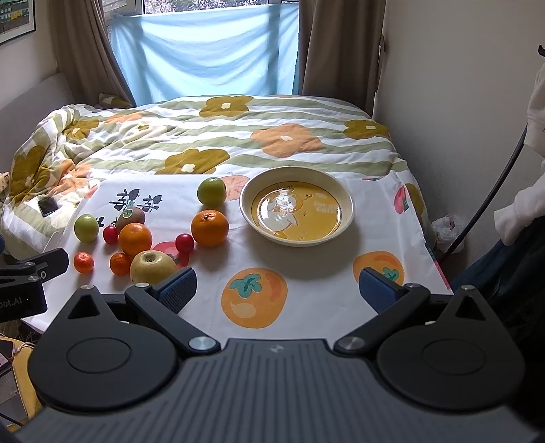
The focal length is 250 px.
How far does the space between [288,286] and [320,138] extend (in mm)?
832

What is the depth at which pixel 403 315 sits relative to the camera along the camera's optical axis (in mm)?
68

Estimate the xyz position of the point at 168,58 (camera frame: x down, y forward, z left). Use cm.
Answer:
(-103.1, 140.7, 73.7)

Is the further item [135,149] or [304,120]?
[304,120]

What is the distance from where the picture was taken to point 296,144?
3.270 ft

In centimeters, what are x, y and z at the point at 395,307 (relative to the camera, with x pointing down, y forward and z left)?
(3.2, 7.3, -4.0)

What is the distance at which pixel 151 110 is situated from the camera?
4.011 ft

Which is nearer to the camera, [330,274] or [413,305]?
[413,305]

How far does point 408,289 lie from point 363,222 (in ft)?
1.25

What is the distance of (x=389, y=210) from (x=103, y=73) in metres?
1.94

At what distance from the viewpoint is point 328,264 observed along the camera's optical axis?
383 mm

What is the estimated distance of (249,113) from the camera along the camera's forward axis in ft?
3.96

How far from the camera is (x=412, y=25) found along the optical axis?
86.9 centimetres

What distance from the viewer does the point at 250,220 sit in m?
0.40

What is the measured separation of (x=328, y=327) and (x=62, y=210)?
95.5cm

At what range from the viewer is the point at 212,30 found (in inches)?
51.94

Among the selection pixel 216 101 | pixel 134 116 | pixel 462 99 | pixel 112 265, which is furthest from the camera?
pixel 216 101

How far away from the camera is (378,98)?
4.575 ft

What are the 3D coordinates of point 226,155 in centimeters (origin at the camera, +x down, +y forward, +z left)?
(-20.0, 92.3, 18.3)

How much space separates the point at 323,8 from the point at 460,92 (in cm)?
92.0

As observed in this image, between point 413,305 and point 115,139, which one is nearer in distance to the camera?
point 413,305

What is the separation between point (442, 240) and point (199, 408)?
3.196ft

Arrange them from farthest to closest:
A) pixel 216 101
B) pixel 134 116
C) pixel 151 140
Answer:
pixel 216 101
pixel 134 116
pixel 151 140
